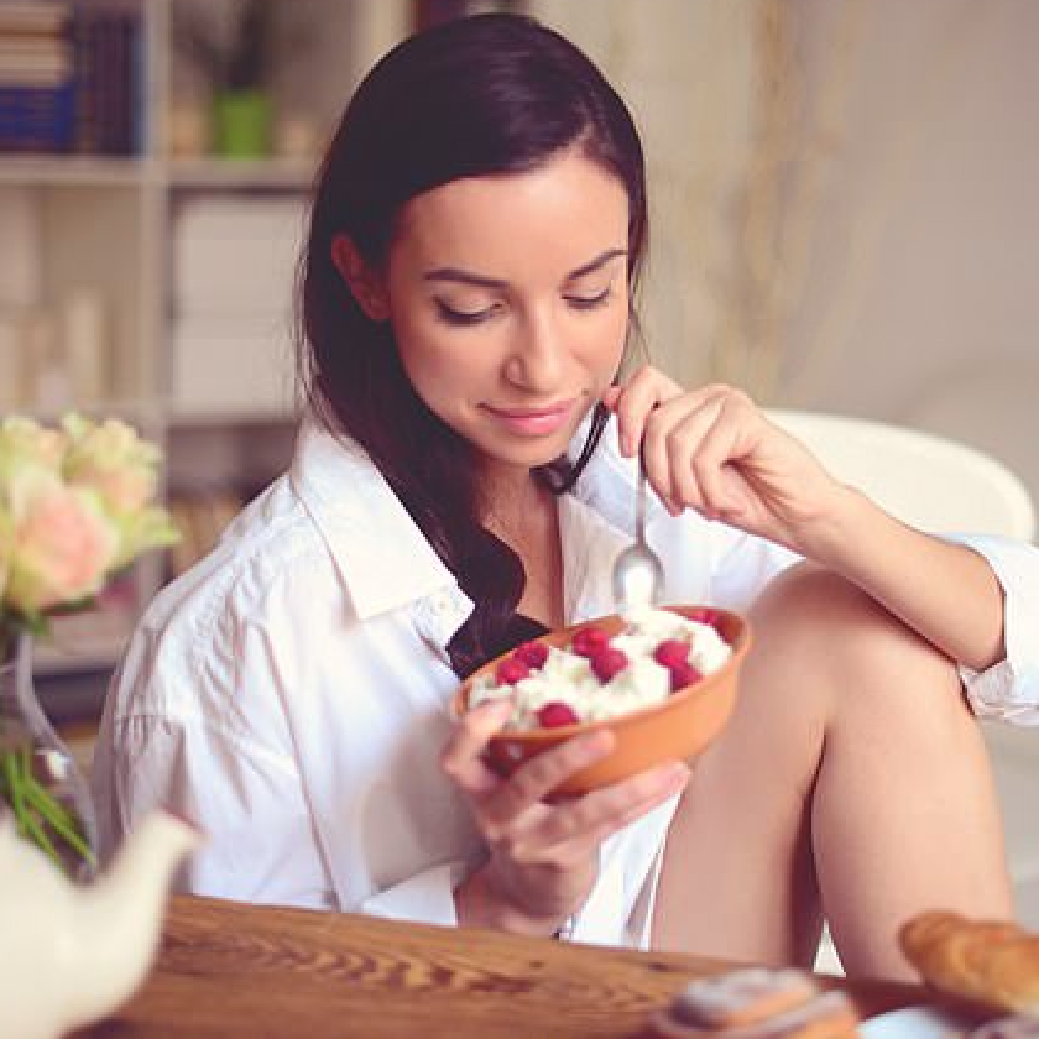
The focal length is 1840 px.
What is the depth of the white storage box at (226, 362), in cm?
358.4
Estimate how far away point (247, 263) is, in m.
3.566
